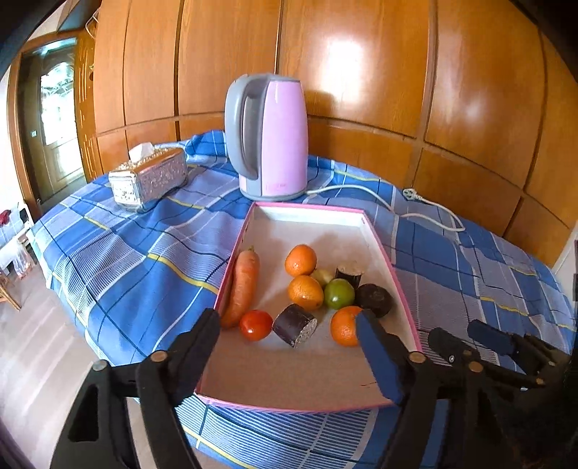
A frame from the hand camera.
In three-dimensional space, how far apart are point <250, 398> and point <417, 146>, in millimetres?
Roughly 592 millimetres
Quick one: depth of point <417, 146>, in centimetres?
Roughly 43.6 centimetres
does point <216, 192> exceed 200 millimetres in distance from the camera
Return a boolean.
True
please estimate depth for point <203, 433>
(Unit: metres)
Roughly 0.129 metres
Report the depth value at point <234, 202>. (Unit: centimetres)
Roughly 40.5 centimetres
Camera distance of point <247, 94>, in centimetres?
Roughly 27.0 centimetres
